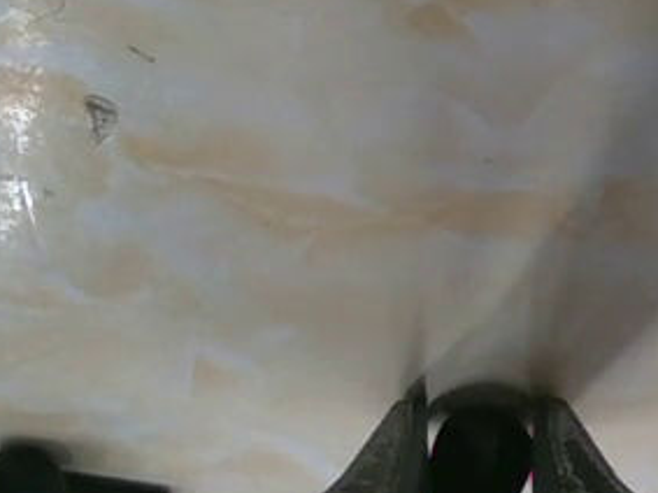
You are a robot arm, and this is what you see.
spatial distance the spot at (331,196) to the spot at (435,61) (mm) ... 23
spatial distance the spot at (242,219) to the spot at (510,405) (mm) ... 52
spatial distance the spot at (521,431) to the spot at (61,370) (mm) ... 66
